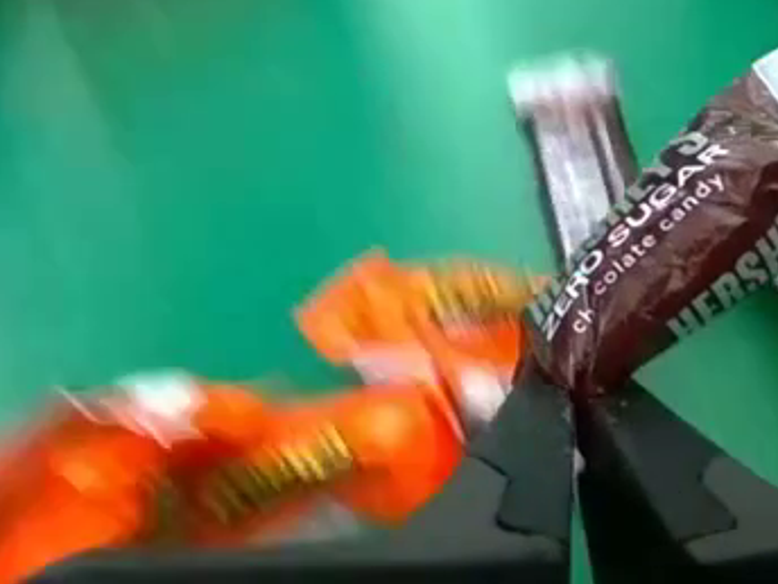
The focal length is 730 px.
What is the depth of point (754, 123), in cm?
9.5
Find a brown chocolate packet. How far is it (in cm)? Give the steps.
Position in the image: (756, 182)
Endpoints: (658, 159), (776, 278)
Size in pixels = sqrt((776 - 658)^2 + (278 - 159)^2) = 168 px
True size ≈ 2.2 cm
Distance from the camera = focal length * true size / size in pixels = 730 * 2.2 / 168 = 9.6 cm
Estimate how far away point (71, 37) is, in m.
0.269
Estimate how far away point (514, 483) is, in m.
0.069
